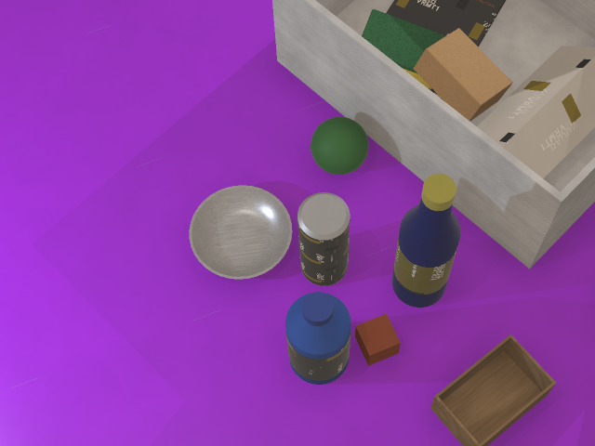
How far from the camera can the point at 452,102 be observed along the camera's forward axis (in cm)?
115.9

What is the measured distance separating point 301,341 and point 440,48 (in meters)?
0.390

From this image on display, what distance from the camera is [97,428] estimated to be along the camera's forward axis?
1.066 meters

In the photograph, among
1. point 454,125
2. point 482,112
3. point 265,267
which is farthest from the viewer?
point 482,112

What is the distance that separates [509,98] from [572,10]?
17.9 cm

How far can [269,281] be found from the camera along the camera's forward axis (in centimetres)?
113.1

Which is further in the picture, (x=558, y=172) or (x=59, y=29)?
(x=59, y=29)

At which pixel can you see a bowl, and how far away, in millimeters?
[240, 232], 1153 millimeters

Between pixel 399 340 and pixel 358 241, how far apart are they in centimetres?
14.0

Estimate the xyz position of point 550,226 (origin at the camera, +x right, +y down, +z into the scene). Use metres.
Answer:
(0.258, 0.003, 1.031)

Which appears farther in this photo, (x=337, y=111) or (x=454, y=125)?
(x=337, y=111)

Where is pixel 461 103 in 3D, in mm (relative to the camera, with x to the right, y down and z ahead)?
(186, -135, 1149)

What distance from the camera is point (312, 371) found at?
103.6cm

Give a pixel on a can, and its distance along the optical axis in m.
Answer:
[323,238], 1.008 m

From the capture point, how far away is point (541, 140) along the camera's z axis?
43.78 inches

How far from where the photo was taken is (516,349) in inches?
41.50

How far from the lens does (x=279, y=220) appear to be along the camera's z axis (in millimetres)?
1148

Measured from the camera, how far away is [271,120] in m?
1.219

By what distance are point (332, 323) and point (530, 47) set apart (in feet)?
1.605
